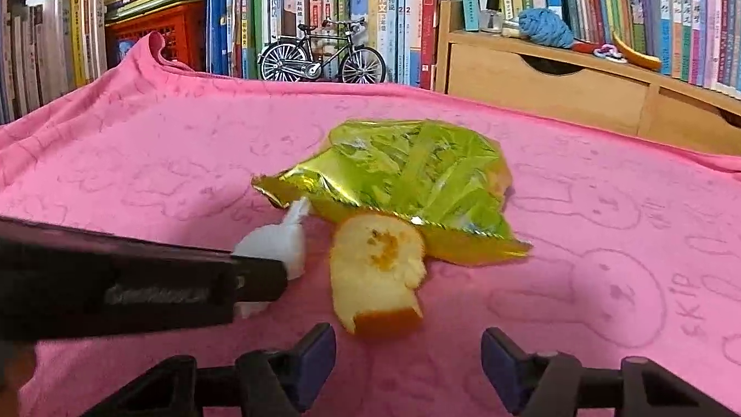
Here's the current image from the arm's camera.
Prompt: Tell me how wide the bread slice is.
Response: Roughly 0.043 m.

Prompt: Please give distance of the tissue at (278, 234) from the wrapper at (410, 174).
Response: Roughly 0.079 m.

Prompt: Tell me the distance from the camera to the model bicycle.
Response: Roughly 0.509 m.

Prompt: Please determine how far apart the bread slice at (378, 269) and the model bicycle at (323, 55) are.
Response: Roughly 0.434 m.

